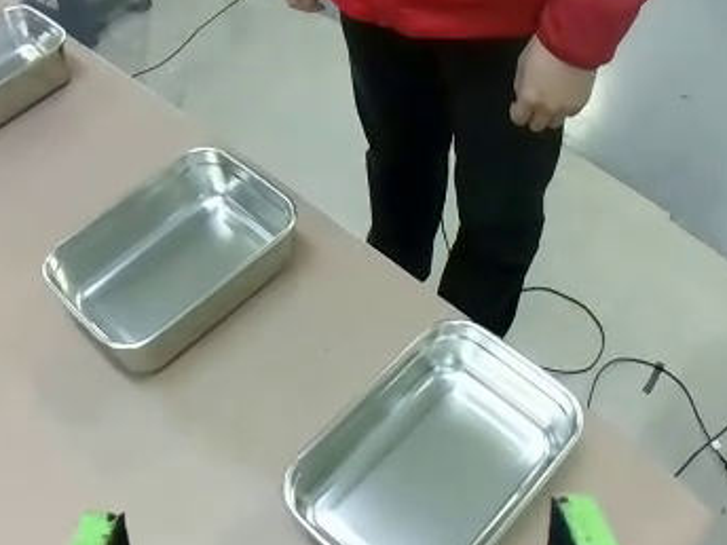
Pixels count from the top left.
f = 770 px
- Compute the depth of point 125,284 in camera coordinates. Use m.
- Around 0.609 m.
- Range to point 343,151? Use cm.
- Around 196.7 cm.
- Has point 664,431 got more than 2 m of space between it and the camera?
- No.
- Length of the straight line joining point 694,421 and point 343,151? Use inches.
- Around 42.7 in.
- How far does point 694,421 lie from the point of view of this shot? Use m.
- Around 1.510 m.
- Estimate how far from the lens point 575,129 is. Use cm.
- Around 202.9 cm.
